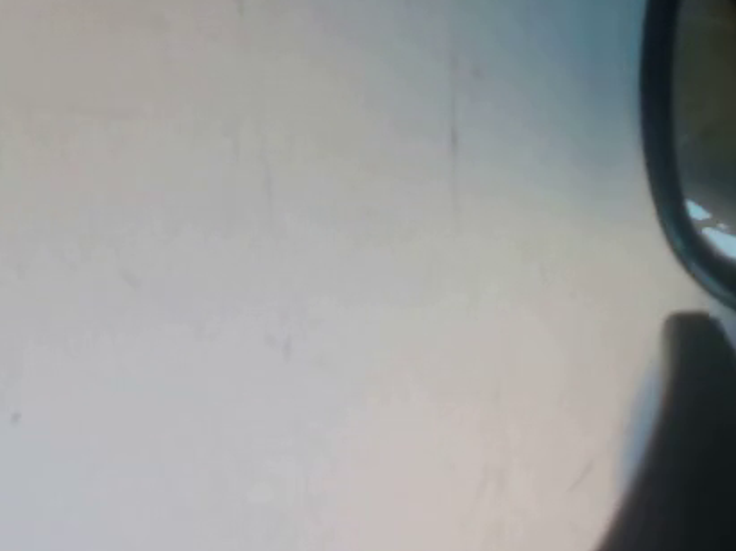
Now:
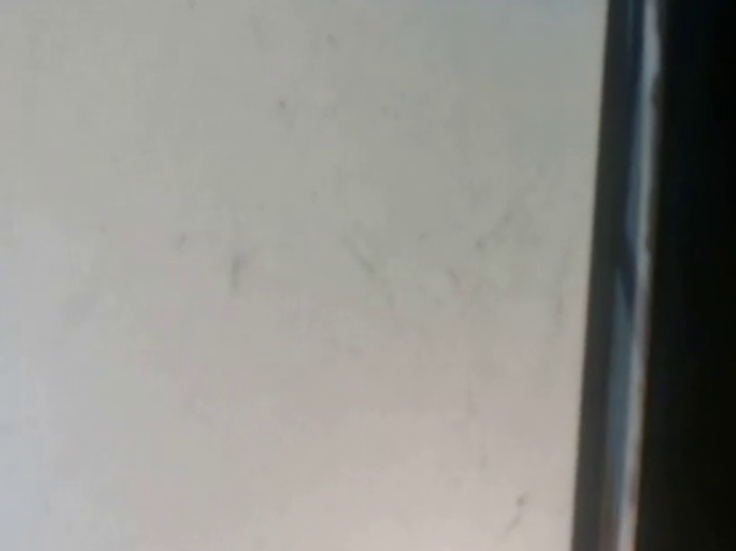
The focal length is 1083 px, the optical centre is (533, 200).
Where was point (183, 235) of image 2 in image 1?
out of view
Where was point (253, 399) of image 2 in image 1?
out of view
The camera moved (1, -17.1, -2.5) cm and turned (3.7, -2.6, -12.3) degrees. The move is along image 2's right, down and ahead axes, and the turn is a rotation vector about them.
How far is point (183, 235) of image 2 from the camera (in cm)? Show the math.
Same point in image 1: out of view, so can't triangulate
Estimated depth ≈ 13.6 cm
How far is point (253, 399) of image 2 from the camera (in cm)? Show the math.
Same point in image 1: out of view, so can't triangulate
Estimated depth ≈ 14.1 cm
